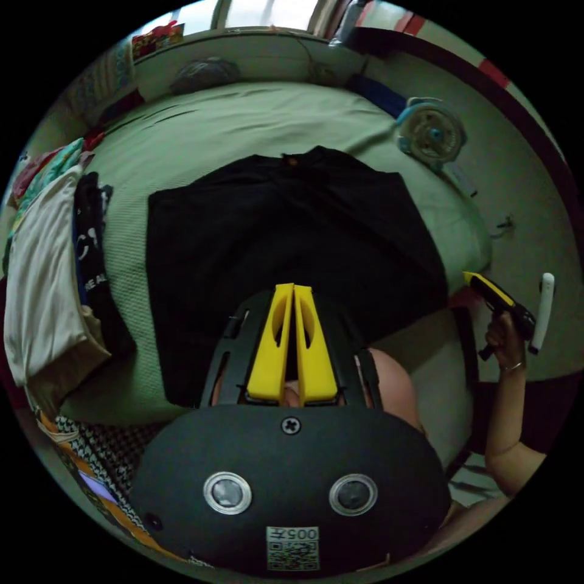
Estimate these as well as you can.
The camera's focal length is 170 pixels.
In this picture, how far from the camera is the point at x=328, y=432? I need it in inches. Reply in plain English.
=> The distance from the camera to the point at x=328, y=432 is 1.8 inches.
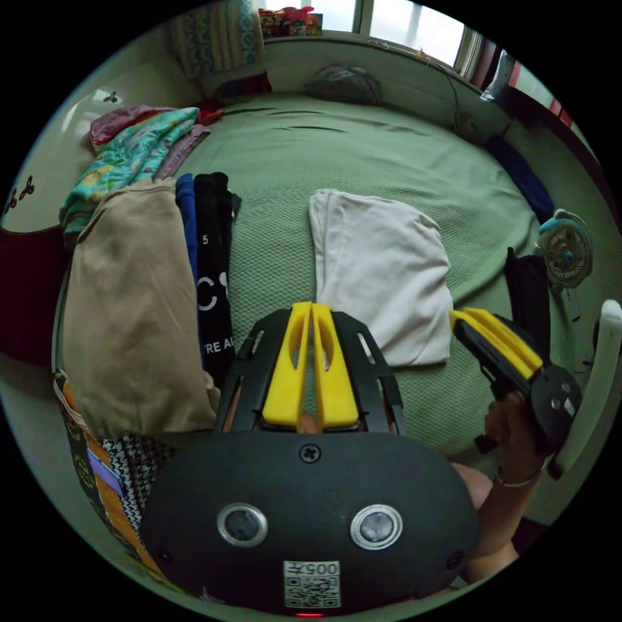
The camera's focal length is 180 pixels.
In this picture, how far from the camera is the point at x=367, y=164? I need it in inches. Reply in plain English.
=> The distance from the camera to the point at x=367, y=164 is 17.5 inches.
